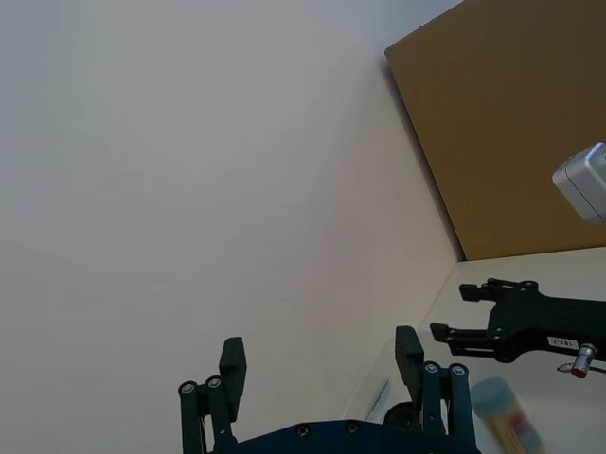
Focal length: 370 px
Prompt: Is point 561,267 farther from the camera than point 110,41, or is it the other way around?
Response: Point 561,267

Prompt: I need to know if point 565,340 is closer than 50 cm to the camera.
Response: Yes

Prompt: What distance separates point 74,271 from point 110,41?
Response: Roughly 25.1 cm

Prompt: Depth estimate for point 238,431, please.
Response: Roughly 43.5 cm

